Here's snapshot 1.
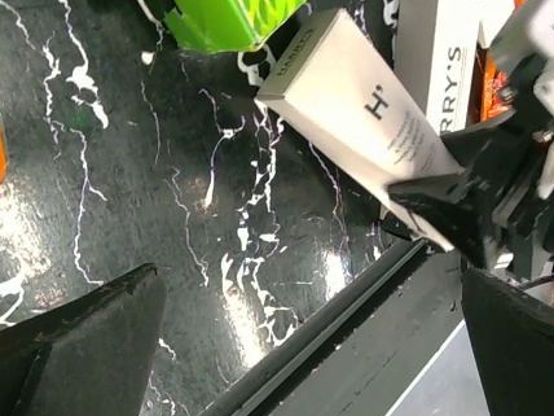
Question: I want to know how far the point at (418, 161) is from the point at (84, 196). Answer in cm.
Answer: It's about 17.6 cm.

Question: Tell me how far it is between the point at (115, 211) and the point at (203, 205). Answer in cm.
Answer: Best guess: 4.8 cm.

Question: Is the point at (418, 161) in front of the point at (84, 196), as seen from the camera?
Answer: nope

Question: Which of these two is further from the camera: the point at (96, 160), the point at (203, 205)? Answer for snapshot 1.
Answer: The point at (203, 205) is further.

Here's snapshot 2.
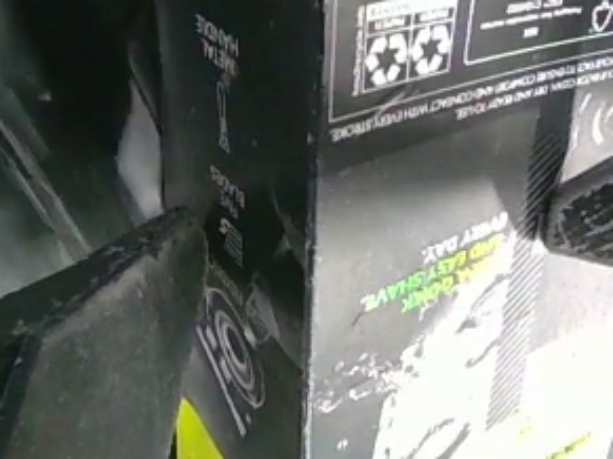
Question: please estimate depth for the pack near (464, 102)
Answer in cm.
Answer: The camera is 12.0 cm from the pack near (464, 102).

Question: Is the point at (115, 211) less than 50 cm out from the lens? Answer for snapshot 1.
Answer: yep

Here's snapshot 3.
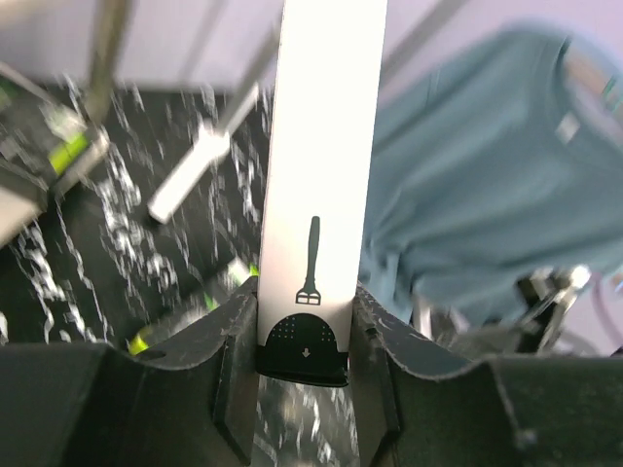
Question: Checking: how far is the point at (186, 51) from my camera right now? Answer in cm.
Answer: The point at (186, 51) sits about 61.9 cm away.

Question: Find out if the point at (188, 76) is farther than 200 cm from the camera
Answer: nope

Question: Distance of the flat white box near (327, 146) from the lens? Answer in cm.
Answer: It's 11.9 cm away.

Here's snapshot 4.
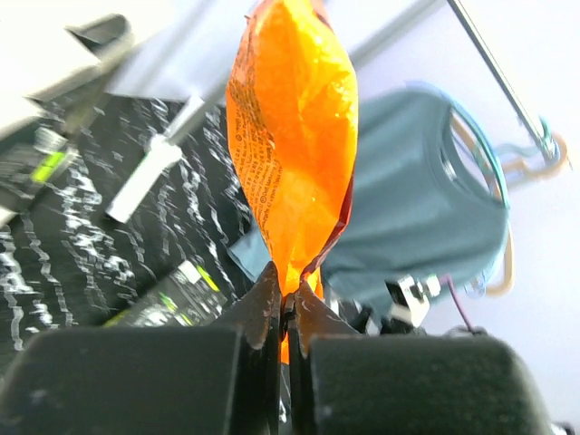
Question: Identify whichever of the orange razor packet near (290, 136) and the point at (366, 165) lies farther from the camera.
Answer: The point at (366, 165) is more distant.

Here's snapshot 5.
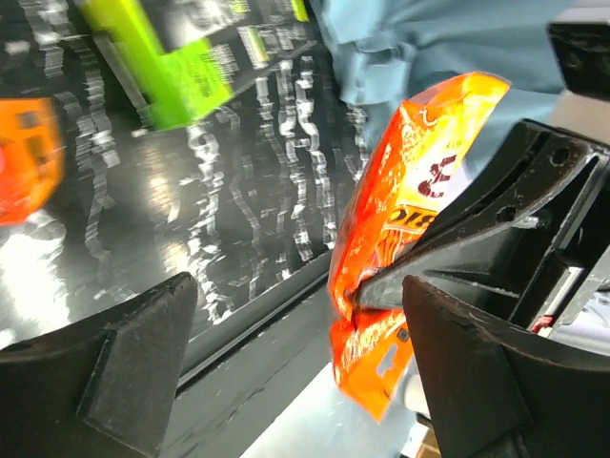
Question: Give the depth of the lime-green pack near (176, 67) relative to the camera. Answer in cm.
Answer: The lime-green pack near (176, 67) sits about 26.6 cm away.

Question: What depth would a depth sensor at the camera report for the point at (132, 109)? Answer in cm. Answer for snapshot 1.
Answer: About 22.7 cm.

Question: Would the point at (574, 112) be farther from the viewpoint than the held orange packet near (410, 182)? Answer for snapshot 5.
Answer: yep

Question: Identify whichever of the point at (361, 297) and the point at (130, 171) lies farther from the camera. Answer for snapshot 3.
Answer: The point at (130, 171) is the farther one.

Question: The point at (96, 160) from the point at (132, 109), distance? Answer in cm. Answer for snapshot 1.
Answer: I'd say 2.7 cm.

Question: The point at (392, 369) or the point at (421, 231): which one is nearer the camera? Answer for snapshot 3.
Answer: Going with the point at (392, 369).

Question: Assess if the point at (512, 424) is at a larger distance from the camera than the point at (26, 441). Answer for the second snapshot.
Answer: yep

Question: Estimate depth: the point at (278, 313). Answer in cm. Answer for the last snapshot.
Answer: Its depth is about 46.5 cm.

